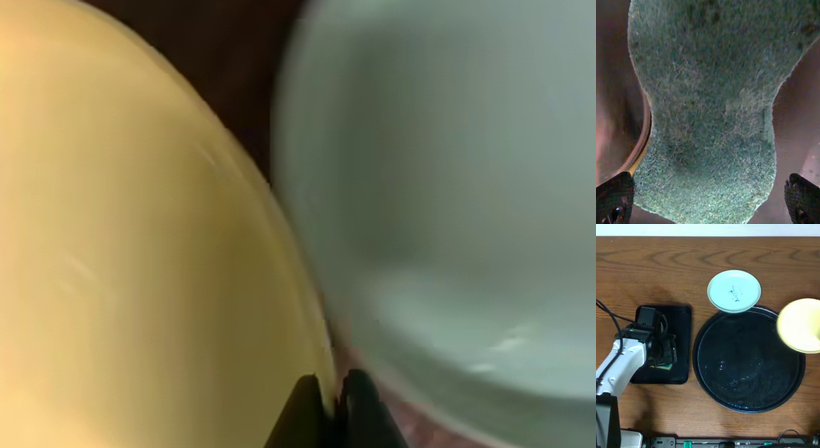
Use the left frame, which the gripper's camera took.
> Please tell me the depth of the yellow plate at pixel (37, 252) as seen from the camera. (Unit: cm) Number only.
13.1
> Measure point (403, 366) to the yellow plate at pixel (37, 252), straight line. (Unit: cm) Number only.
11.3
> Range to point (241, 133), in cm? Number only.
20.3
